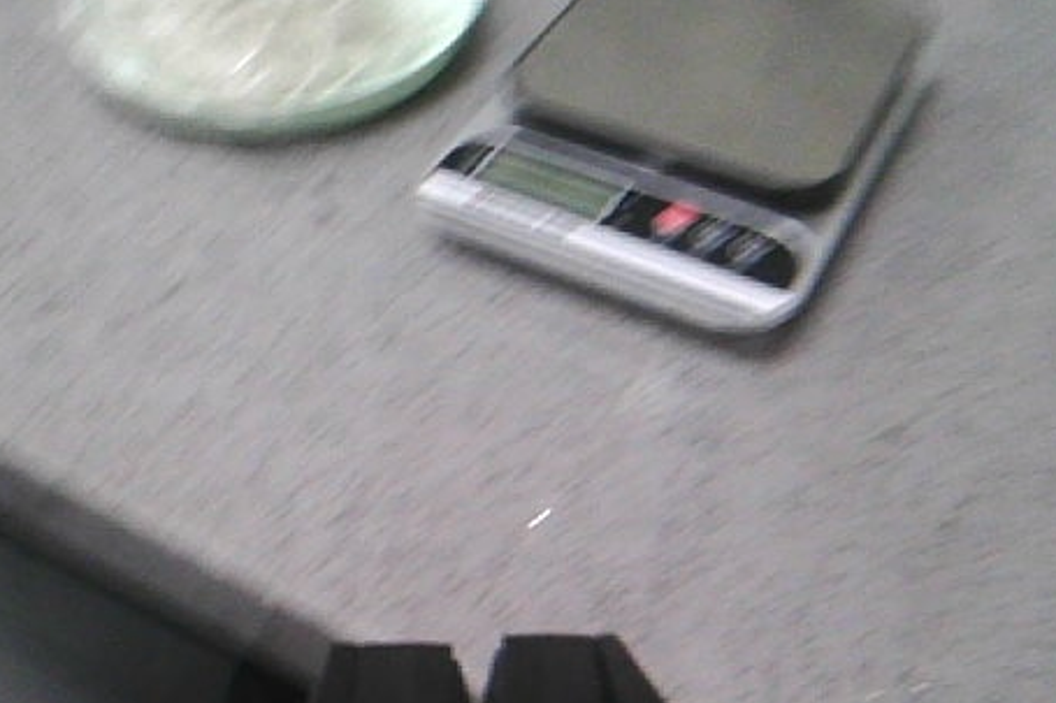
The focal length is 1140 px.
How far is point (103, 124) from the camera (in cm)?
48.9
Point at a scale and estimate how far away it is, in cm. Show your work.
Location: (681, 151)
Endpoints: (519, 61), (870, 187)
Size in pixels = √((870 − 519)² + (187 − 61)²) = 373 px
Actual size ≈ 14.3 cm
Distance = focal length × actual size ÷ size in pixels = 1140 × 14.3 ÷ 373 = 43.7 cm
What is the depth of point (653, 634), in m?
0.328
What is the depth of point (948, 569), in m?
0.342
